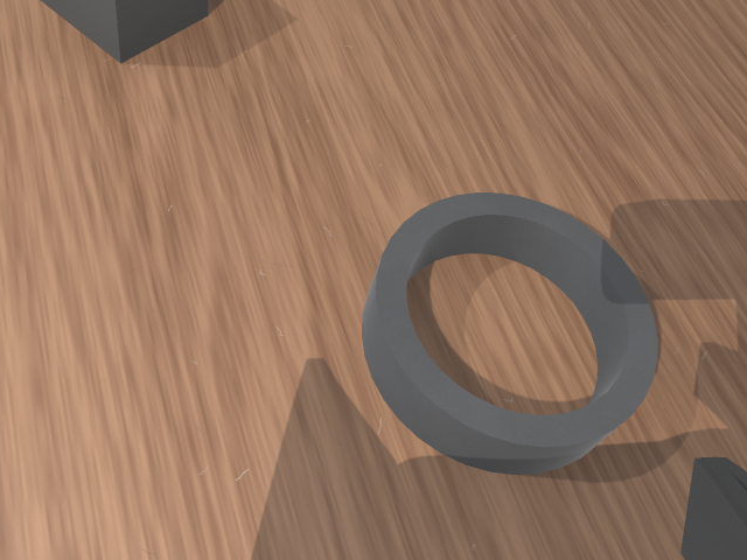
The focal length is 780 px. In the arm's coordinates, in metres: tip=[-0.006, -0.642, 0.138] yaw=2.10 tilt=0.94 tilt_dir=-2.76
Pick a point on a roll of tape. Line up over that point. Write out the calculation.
Roll of tape: pixel (564, 266)
Going straight down, the gripper lands: below the picture
Offset right in the picture ≈ 0.107 m
Offset up in the picture ≈ 0.128 m
Picture right, in the arm's axes = (cos(yaw), sin(yaw)) = (cos(2.10), sin(2.10)) = (-0.505, 0.863)
Picture up, in the arm's axes = (-sin(yaw), cos(yaw)) = (-0.863, -0.505)
Move = offset right · picture right + offset up · picture up = 0.107 · (-0.505, 0.863) + 0.128 · (-0.863, -0.505) = (-0.164, 0.028) m
Target = tip + move = (-0.006, -0.642) + (-0.164, 0.028) = (-0.170, -0.614) m
Distance to move = √((-0.164)² + 0.028²) = 0.166 m
Lined up before moving (within 0.02 m)? 0.166 ≥ 0.02, so no
